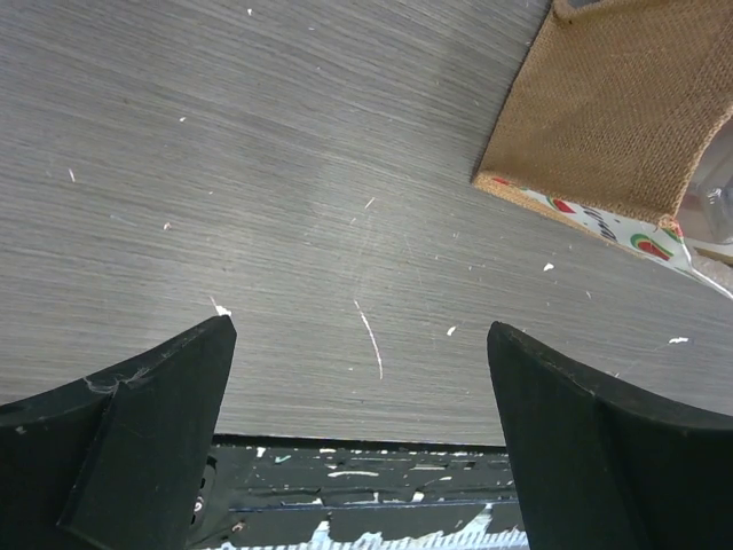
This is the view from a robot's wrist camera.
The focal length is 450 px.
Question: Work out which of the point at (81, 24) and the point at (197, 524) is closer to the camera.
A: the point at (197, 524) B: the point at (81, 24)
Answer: B

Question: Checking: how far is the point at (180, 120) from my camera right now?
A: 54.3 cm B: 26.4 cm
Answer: B

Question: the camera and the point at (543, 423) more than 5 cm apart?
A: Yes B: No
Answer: A

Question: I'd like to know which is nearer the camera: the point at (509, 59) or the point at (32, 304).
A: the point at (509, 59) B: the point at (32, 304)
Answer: B

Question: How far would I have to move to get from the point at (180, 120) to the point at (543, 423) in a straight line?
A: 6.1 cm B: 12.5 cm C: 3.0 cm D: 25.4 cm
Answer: D

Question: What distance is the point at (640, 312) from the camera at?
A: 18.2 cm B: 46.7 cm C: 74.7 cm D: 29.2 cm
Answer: B

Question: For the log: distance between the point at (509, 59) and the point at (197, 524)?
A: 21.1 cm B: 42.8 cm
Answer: B

